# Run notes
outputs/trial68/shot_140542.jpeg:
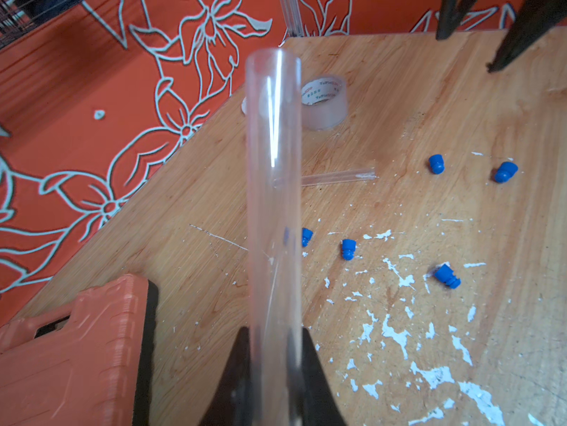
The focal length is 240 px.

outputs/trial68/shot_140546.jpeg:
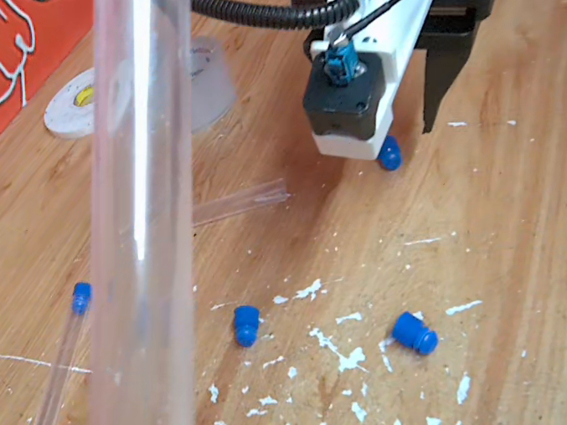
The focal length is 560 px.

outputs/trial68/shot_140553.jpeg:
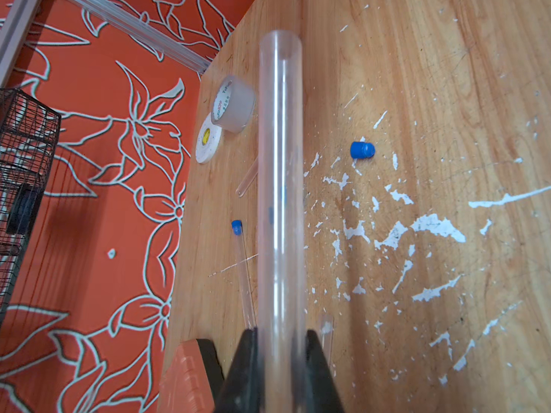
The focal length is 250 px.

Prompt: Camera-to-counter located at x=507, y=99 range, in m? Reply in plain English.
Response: 0.165 meters.

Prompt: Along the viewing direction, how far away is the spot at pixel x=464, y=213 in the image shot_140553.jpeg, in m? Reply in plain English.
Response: Looks like 0.175 meters.

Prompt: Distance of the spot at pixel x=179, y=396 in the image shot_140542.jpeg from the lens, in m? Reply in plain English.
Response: Its depth is about 0.266 meters.

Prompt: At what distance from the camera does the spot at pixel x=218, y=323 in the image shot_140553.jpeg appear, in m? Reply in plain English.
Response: It's about 0.422 meters away.

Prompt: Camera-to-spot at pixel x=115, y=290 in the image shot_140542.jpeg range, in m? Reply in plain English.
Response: The spot at pixel x=115, y=290 in the image shot_140542.jpeg sits about 0.299 meters away.

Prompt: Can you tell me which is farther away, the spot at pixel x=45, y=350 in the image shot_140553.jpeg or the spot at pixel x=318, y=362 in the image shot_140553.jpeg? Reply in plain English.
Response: The spot at pixel x=45, y=350 in the image shot_140553.jpeg is deeper.

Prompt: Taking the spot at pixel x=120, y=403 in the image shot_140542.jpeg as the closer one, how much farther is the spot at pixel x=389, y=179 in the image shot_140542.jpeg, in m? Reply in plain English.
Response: Depth difference is 0.099 meters.

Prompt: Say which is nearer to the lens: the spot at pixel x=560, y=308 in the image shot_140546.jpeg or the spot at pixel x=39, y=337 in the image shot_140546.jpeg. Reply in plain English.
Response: It's the spot at pixel x=560, y=308 in the image shot_140546.jpeg.

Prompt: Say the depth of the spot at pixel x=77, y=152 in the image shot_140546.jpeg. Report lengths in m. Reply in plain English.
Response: It's about 0.569 meters away.

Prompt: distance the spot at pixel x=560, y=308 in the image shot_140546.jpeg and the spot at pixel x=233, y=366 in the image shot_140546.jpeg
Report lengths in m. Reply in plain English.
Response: About 0.176 meters apart.

